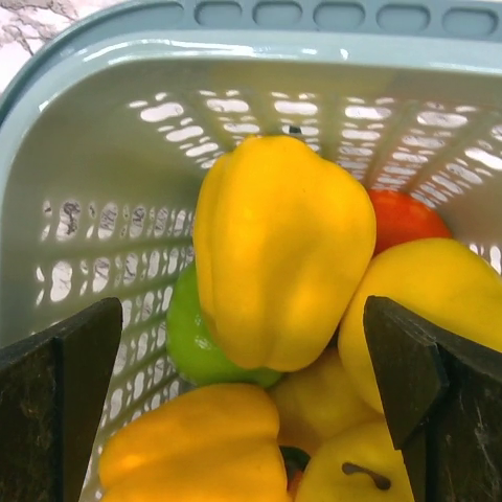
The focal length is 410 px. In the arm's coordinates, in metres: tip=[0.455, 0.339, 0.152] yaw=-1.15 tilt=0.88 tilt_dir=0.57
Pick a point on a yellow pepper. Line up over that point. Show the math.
Yellow pepper: at (283, 235)
Going straight down, the gripper lands at: (242, 303)
Offset right in the picture ≈ 0.015 m
Offset up in the picture ≈ 0.025 m
Picture right, in the arm's axes = (cos(yaw), sin(yaw)) = (cos(-1.15), sin(-1.15)) = (0.408, -0.913)
Picture up, in the arm's axes = (-sin(yaw), cos(yaw)) = (0.913, 0.408)
Move = offset right · picture right + offset up · picture up = 0.015 · (0.408, -0.913) + 0.025 · (0.913, 0.408) = (0.029, -0.003) m
Goal = tip + move = (0.455, 0.339) + (0.029, -0.003) = (0.484, 0.336) m
Distance to move = √(0.029² + (-0.003)²) = 0.029 m
Lined up before the move (within 0.02 m)? 0.029 ≥ 0.02, so no
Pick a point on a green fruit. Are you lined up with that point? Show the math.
Green fruit: at (202, 363)
Going straight down, the gripper lands at: (242, 303)
Offset right in the picture ≈ -0.029 m
Offset up in the picture ≈ -0.036 m
Picture right, in the arm's axes = (cos(yaw), sin(yaw)) = (cos(-1.15), sin(-1.15)) = (0.408, -0.913)
Picture up, in the arm's axes = (-sin(yaw), cos(yaw)) = (0.913, 0.408)
Move = offset right · picture right + offset up · picture up = -0.029 · (0.408, -0.913) + (-0.036) · (0.913, 0.408) = (-0.045, 0.012) m
Goal = tip + move = (0.455, 0.339) + (-0.045, 0.012) = (0.410, 0.351) m
Distance to move = √((-0.045)² + 0.012²) = 0.047 m
Lined up (within 0.02 m)? 0.047 ≥ 0.02, so no
